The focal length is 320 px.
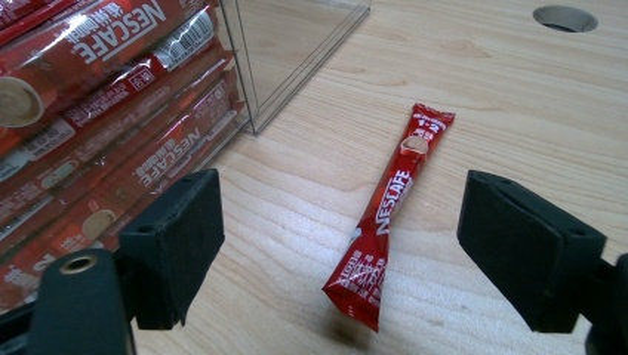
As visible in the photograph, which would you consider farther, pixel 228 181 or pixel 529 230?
pixel 228 181

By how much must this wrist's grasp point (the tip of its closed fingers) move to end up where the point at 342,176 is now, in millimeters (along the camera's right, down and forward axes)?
(8, -7, 72)

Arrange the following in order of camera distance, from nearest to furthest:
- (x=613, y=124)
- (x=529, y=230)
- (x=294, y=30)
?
(x=529, y=230) → (x=613, y=124) → (x=294, y=30)

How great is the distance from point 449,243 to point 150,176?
0.486 ft

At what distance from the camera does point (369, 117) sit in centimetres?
21.4

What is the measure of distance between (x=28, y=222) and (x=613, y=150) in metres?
0.29

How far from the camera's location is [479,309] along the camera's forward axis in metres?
0.14

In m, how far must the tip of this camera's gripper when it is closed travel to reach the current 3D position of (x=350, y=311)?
0.05

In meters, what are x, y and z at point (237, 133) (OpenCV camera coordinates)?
(-0.049, -0.028, 0.208)

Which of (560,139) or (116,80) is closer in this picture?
(116,80)

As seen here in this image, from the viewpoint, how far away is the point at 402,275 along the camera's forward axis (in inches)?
5.81

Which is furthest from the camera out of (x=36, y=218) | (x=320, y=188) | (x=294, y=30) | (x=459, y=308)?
(x=294, y=30)

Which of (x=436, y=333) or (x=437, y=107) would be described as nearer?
(x=436, y=333)

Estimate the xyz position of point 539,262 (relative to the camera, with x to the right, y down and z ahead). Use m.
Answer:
(0.049, 0.019, 0.069)

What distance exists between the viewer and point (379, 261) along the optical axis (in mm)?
133

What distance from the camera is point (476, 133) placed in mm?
201

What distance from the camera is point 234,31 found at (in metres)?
0.16

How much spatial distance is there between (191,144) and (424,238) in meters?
0.13

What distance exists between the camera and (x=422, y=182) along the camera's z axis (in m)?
0.18

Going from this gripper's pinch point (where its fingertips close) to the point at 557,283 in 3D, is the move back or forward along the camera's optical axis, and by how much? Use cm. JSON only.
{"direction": "back", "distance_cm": 4.6}

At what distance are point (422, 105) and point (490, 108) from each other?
0.05m

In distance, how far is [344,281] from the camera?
0.417 feet

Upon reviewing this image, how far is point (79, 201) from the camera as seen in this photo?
128 millimetres

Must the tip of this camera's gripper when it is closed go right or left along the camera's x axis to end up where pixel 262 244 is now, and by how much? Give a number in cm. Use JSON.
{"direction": "left", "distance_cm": 3.4}

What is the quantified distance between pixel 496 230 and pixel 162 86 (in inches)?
5.42

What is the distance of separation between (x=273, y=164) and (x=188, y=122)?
0.05m

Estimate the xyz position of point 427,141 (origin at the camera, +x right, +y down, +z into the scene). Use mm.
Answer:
(66, -21, 186)
